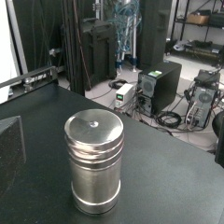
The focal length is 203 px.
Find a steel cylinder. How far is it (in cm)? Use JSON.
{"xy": [92, 158], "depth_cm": 12.9}
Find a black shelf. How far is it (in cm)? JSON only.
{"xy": [164, 163], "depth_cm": 21.2}
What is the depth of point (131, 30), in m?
2.160
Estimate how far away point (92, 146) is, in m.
0.124
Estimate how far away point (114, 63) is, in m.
2.129
